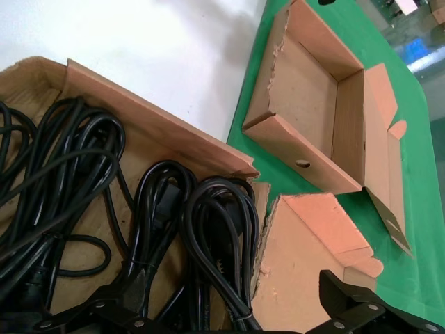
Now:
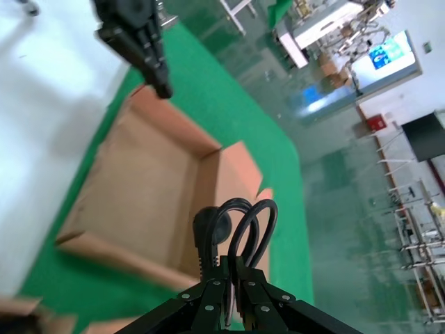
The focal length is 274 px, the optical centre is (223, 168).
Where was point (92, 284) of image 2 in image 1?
[268, 170]
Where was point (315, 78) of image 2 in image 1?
[422, 29]
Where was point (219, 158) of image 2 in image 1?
[363, 77]
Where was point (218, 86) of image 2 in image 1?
[347, 14]
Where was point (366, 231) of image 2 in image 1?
out of view
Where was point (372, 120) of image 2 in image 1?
out of view
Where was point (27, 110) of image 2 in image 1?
[204, 20]
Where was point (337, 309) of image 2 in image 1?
hidden
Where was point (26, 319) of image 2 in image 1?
[236, 179]
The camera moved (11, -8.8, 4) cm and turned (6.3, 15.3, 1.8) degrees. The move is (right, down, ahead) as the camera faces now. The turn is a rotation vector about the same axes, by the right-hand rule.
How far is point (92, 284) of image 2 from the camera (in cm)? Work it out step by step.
Same point in image 1: (268, 170)
Lens distortion: small
Without the rotation = (268, 170) rotated by (-6.3, -15.3, -1.8) degrees = (195, 200)
Parallax in x = 195 - 92 = 103 px
Pixels from centre = 195 - 223 = -28 px
Depth = (focal length × move right - pixels from centre × move ahead) / parallax = (274 × 11 - (-28) × 4) / 103 = (3014 - (-112)) / 103 = 3126 / 103 = 30.3 cm
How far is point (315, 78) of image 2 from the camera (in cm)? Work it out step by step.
Same point in image 1: (422, 29)
Lens distortion: small
Without the rotation = (422, 29) rotated by (-6.3, -15.3, -1.8) degrees = (318, 76)
Parallax in x = 318 - 315 = 3 px, too small to triangulate
Estimated depth ≈ 507.0 cm
